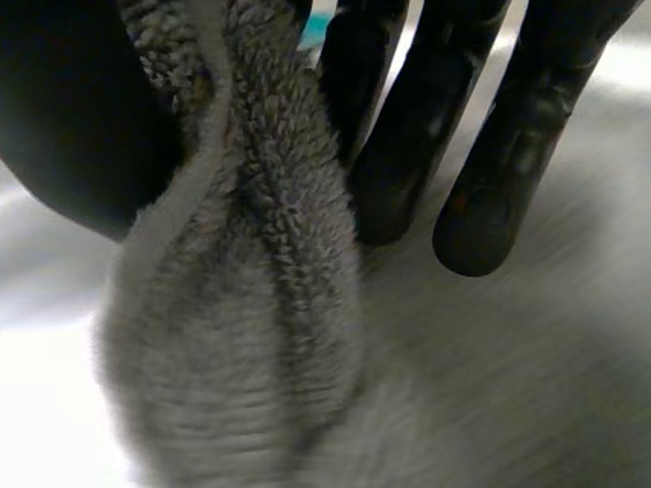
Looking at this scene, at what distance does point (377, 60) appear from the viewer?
0.440 ft

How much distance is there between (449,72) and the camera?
126 millimetres

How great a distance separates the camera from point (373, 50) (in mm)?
133

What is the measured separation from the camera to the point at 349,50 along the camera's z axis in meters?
0.133

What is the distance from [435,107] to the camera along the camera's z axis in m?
0.126

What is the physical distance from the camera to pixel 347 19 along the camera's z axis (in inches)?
5.23
